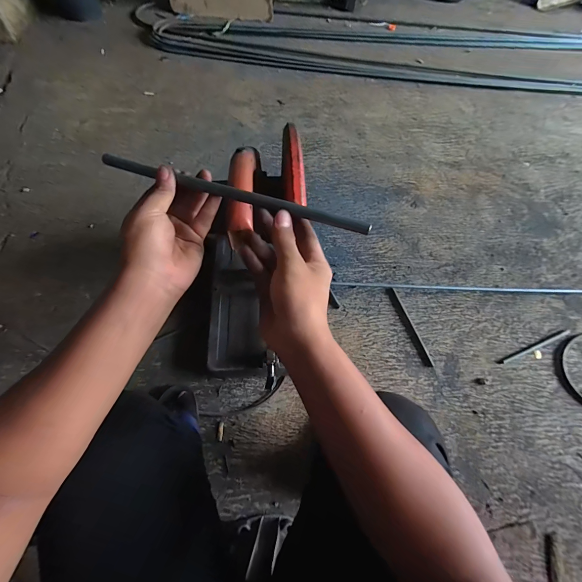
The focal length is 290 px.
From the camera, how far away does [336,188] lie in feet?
3.506

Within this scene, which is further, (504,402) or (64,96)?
(64,96)

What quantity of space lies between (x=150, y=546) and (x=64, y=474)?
0.532ft

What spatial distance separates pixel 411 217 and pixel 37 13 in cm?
188.1

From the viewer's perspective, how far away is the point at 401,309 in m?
0.862

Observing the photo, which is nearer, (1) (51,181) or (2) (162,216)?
(2) (162,216)

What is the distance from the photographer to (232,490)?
66.1 cm

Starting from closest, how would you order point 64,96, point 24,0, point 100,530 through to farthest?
point 100,530 → point 64,96 → point 24,0

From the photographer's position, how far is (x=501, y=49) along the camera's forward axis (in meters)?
1.500

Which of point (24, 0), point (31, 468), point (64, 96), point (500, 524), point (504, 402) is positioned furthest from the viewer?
point (24, 0)

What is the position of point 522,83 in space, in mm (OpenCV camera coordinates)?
(1140, -1020, 1413)

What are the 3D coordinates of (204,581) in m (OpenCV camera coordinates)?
(-0.103, 0.346, 0.342)

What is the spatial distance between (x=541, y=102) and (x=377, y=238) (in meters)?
1.165

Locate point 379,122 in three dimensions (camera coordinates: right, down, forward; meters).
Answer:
(0.378, -0.723, 1.230)

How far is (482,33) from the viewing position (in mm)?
1603

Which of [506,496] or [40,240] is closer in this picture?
[506,496]

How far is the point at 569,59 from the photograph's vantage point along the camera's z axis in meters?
1.464

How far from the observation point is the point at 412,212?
102.7 centimetres

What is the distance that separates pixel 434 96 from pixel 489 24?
0.896m

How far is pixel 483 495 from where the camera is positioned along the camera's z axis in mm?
668

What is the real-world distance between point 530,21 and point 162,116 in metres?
2.205

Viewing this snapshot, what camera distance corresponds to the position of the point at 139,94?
124.4 cm

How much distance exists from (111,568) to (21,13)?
2.106 metres
